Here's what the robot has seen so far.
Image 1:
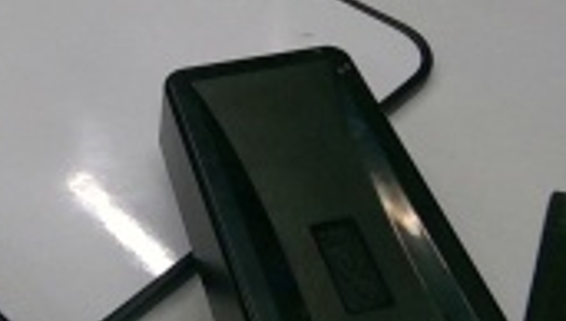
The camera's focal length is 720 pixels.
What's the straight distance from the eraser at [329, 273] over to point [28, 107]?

11.1 cm

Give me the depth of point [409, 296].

14.6 cm

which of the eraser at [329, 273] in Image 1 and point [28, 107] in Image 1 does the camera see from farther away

Point [28, 107] in Image 1

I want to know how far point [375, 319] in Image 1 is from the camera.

14.2 cm

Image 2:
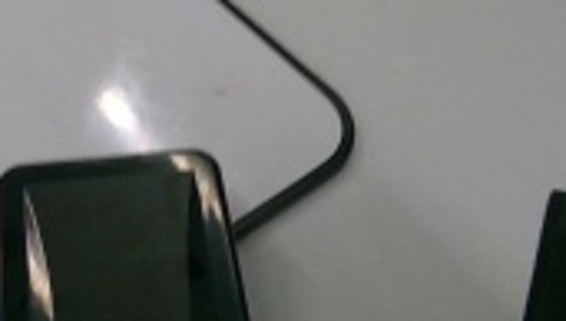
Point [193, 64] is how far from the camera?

21.2 cm

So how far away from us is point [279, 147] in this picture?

19.9 cm

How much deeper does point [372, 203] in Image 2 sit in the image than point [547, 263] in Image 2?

10.2 cm

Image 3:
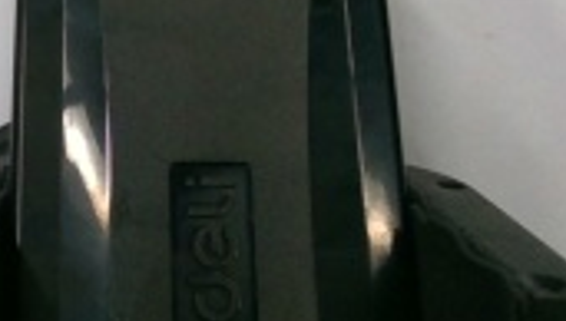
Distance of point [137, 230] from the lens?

7.5 cm

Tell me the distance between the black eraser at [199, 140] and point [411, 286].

2.8 cm

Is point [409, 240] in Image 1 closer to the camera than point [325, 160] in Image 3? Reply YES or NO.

NO

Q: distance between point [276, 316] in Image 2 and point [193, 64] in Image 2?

7.9 cm

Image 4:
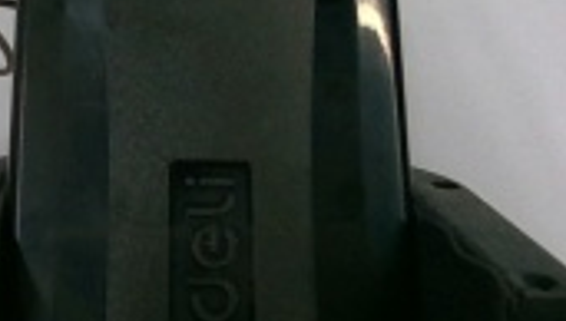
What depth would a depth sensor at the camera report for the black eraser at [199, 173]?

7.7 cm

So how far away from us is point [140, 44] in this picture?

7.7 cm

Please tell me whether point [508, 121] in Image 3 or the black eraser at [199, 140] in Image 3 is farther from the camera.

Point [508, 121] in Image 3

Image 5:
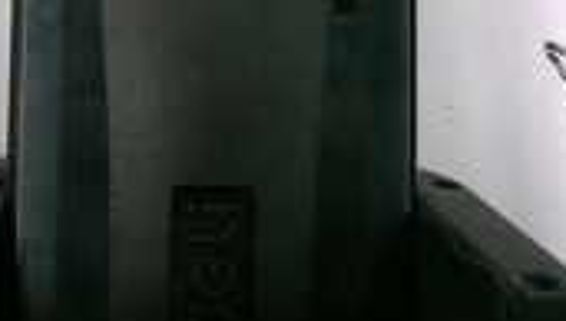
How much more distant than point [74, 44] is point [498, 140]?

6.5 cm

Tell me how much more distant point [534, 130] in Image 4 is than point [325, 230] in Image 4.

7.1 cm

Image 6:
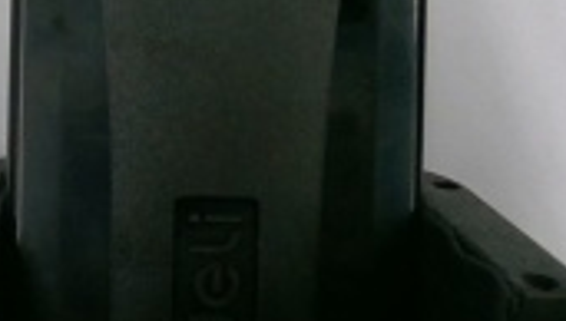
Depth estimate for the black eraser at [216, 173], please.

7.6 cm

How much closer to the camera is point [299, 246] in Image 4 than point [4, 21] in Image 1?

15.7 cm

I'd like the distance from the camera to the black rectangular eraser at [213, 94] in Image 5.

7.8 cm

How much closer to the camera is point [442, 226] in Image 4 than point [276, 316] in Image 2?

9.4 cm

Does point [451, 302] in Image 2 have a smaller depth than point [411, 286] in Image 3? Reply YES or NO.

NO

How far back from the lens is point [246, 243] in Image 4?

7.7 cm

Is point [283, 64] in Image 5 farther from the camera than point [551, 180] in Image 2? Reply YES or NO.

NO

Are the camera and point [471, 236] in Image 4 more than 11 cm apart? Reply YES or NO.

NO

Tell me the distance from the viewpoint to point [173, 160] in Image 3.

7.7 cm

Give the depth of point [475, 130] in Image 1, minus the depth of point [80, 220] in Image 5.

14.8 cm

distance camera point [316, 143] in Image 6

7.9 cm

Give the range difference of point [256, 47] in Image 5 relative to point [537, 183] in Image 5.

-6.4 cm

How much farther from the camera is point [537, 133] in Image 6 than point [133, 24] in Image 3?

6.6 cm

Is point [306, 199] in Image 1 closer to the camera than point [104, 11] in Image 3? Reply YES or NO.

NO

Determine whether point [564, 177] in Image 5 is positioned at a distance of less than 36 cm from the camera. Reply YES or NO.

YES

